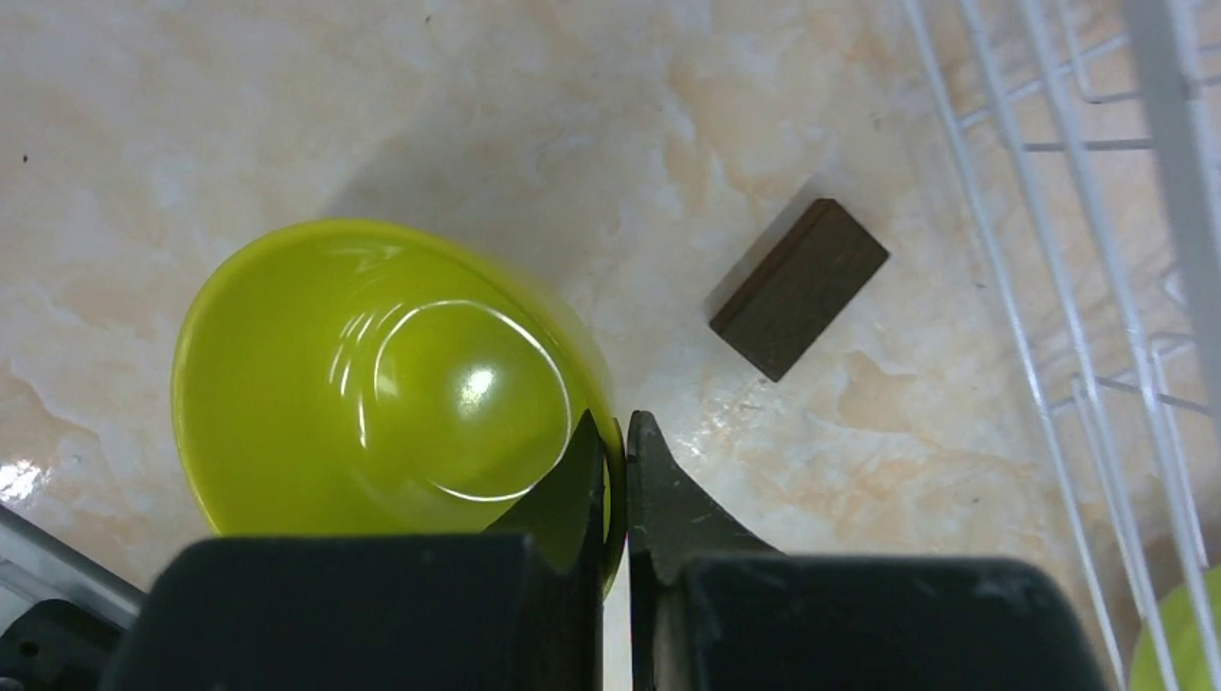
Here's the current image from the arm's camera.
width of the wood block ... 31 millimeters
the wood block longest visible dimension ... 58 millimeters
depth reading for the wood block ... 211 millimeters
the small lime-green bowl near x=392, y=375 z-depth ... 183 millimeters
